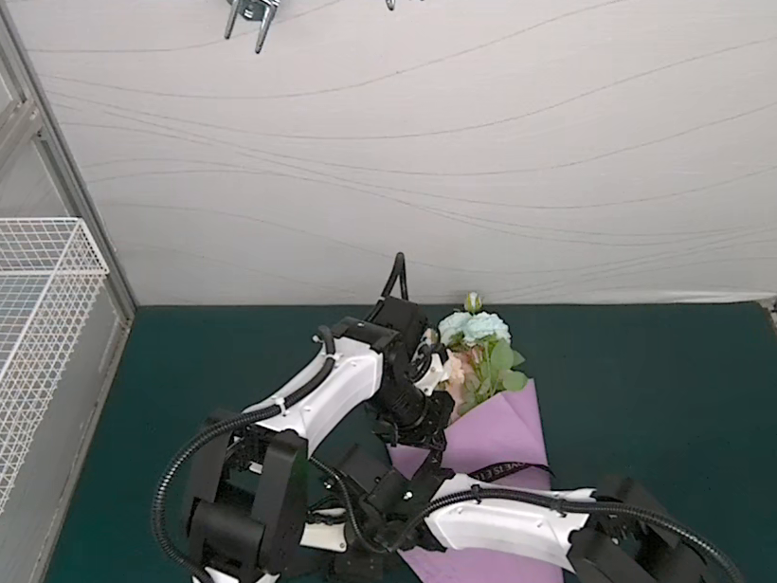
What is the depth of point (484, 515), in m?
0.65
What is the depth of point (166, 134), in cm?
100.9
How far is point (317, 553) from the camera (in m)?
0.83
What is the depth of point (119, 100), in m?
0.97
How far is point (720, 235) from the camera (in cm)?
117.2
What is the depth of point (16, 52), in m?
0.89
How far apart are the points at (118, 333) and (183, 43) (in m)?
0.54
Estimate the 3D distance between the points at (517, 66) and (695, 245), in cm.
47.1
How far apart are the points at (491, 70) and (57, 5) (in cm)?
55.7
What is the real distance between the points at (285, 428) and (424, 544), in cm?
19.3
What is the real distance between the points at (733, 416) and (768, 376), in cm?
11.5
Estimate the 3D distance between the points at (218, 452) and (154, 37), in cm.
62.1
